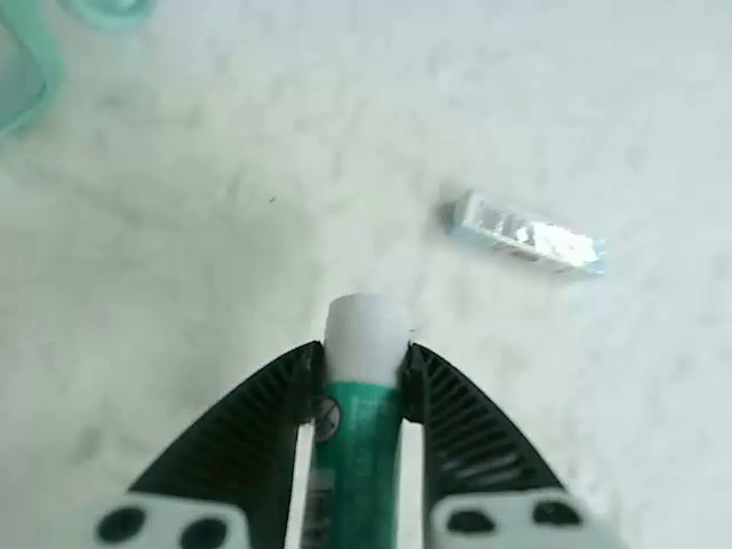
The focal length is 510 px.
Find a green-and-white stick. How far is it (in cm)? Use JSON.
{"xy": [363, 332], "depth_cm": 12.5}
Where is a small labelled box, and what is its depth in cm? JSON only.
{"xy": [525, 239], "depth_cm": 20.6}
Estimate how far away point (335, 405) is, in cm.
11.8
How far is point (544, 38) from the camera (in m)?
0.233
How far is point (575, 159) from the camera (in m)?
0.227
